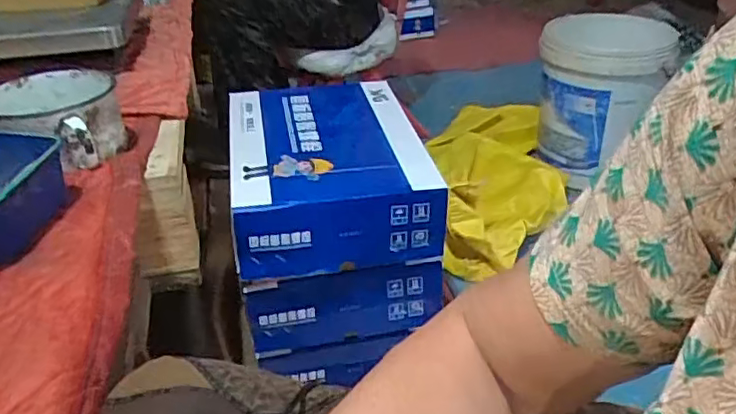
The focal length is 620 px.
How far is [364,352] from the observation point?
985 millimetres

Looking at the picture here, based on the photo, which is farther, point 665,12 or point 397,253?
point 665,12

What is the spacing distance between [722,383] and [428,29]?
8.708 feet

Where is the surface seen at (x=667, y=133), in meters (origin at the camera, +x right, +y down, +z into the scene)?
(0.123, -0.030, 0.253)

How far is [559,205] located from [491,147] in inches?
11.22

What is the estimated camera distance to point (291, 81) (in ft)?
5.693

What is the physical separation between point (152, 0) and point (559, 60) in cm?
91.3

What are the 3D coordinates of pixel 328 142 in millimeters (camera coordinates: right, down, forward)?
(-60, -97, 935)

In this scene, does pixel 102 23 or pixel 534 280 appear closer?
pixel 534 280

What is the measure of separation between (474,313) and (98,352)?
0.303 meters

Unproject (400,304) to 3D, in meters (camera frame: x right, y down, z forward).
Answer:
(0.049, 0.146, 0.928)

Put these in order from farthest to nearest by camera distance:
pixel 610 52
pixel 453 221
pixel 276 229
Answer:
pixel 610 52
pixel 453 221
pixel 276 229

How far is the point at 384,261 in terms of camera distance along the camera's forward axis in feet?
2.871

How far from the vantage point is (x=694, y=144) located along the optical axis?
0.246 m

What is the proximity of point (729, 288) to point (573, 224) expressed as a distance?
9.3 cm

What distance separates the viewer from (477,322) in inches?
14.61

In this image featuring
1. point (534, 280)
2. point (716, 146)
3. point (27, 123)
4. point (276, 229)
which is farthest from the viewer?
point (276, 229)

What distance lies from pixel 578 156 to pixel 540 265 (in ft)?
4.037

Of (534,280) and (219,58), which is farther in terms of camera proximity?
(219,58)

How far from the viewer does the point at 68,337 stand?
47.4 cm

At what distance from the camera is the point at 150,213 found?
28.37 inches

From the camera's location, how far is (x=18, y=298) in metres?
0.514

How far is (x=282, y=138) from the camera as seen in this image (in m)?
0.945
